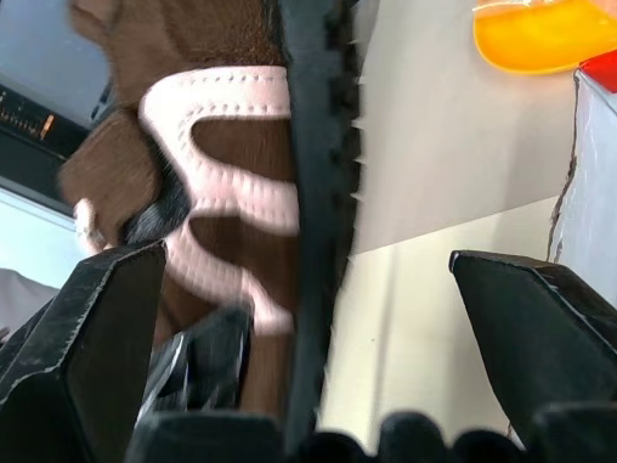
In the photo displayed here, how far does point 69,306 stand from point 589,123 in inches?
8.58

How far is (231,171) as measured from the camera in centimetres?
10.7

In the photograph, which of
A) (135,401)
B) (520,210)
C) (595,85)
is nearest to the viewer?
(135,401)

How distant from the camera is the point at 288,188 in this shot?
0.348 ft

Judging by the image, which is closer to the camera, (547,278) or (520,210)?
(547,278)

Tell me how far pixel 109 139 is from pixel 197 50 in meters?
0.030

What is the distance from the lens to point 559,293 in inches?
2.91

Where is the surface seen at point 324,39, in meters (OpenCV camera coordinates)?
(0.003, -0.037, 0.092)

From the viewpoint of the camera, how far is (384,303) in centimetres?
35.5

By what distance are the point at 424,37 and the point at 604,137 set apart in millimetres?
296

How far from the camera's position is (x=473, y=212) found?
0.332m

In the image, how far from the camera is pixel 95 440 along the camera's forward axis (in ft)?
0.199

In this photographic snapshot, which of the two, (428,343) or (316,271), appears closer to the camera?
(316,271)

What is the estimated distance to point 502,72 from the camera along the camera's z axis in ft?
1.214

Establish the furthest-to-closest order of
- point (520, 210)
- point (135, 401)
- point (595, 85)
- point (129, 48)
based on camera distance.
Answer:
point (520, 210) → point (595, 85) → point (129, 48) → point (135, 401)

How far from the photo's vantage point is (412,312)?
33.3 centimetres

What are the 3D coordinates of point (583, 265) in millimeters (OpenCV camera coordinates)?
(113, 14, 205)

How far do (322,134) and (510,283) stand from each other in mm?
45

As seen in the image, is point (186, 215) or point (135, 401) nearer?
point (135, 401)

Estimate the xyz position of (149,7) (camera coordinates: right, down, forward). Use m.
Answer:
(-0.033, -0.046, 0.097)

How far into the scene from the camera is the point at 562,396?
2.83 inches

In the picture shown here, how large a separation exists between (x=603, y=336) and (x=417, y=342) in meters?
0.260

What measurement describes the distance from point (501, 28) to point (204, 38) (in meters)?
0.340
